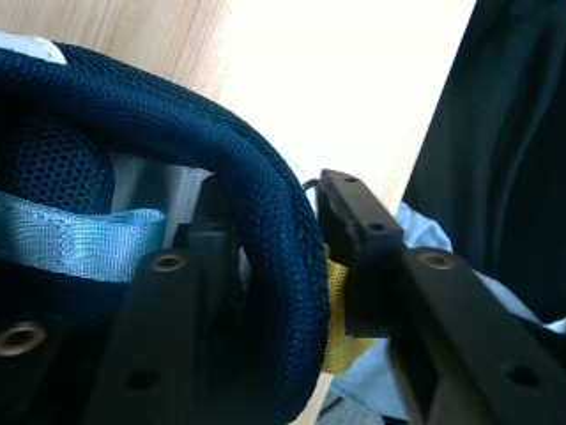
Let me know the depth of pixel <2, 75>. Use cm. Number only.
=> 7.5
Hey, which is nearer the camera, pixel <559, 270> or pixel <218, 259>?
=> pixel <218, 259>
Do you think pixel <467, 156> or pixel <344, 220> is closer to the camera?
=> pixel <344, 220>
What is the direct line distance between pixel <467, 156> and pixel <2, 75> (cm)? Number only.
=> 22.1
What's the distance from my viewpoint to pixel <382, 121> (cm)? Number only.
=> 16.9
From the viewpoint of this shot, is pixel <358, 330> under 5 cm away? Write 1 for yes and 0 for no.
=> 0
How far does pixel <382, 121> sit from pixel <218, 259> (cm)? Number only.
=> 11.4
